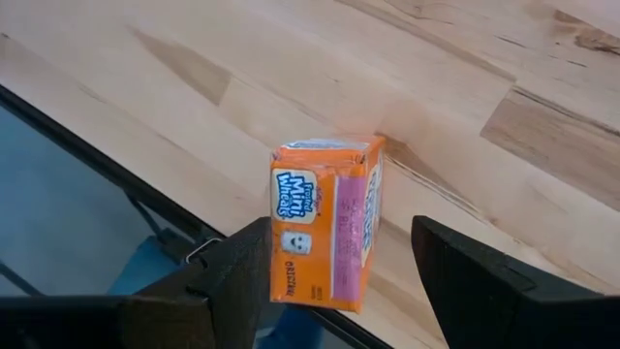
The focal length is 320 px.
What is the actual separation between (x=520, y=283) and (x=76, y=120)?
1.276ft

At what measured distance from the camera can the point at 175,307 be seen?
0.048m

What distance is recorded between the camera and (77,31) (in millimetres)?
296

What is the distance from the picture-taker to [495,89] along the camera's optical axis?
21.3cm

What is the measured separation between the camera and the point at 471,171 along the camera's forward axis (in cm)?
22.7

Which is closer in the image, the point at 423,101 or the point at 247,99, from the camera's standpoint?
the point at 423,101

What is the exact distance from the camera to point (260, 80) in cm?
25.6

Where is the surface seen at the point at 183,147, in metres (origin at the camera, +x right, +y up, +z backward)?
(-0.121, 0.025, -0.288)

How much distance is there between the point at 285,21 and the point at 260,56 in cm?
3.3

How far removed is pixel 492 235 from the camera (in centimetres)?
23.1

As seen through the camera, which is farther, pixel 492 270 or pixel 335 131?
pixel 335 131

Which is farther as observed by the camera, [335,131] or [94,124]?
[94,124]

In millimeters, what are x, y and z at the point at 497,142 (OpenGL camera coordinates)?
(127, 23, -219)

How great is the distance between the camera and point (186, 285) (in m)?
0.062

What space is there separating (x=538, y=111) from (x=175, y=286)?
0.239 meters

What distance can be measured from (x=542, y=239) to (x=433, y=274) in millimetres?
185

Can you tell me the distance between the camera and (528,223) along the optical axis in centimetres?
22.3

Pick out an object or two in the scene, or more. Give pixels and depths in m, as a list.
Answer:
- orange cereal box [325,223]: 0.130 m
